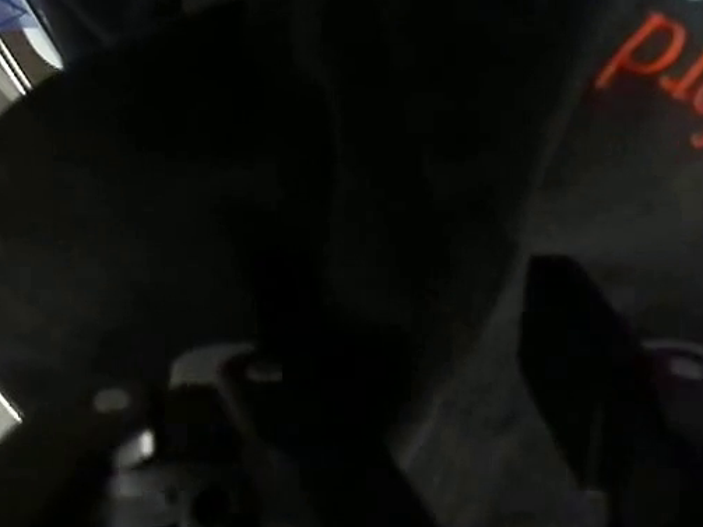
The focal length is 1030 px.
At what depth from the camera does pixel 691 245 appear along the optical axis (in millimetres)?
181

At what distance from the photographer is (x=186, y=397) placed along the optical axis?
12.8 centimetres

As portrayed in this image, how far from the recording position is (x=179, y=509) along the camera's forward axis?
0.387ft

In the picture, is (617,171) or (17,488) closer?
(17,488)

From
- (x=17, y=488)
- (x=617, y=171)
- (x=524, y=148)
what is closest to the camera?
(x=17, y=488)

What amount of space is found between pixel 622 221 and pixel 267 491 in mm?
91

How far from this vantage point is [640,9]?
0.506ft

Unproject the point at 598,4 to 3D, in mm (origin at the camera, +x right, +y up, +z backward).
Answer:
(35, 37, -150)

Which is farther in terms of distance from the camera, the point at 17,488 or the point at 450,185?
the point at 450,185

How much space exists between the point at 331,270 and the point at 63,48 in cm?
15.0

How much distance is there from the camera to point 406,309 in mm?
143

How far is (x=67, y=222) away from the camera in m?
0.17

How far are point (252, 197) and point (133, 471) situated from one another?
0.202ft

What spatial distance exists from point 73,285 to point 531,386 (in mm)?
77

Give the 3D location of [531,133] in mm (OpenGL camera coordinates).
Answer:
(25, 18, -146)

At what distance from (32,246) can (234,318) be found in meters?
0.04

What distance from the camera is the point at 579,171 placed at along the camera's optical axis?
0.532 feet

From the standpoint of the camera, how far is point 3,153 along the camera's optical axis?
17.4 centimetres

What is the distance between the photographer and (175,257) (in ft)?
0.54

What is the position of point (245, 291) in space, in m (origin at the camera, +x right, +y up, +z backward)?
(-0.017, -0.004, -0.160)

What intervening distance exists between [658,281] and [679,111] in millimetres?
31

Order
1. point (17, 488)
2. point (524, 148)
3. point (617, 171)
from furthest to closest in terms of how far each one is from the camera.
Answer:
point (617, 171) > point (524, 148) > point (17, 488)

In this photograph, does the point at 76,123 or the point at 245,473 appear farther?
the point at 76,123
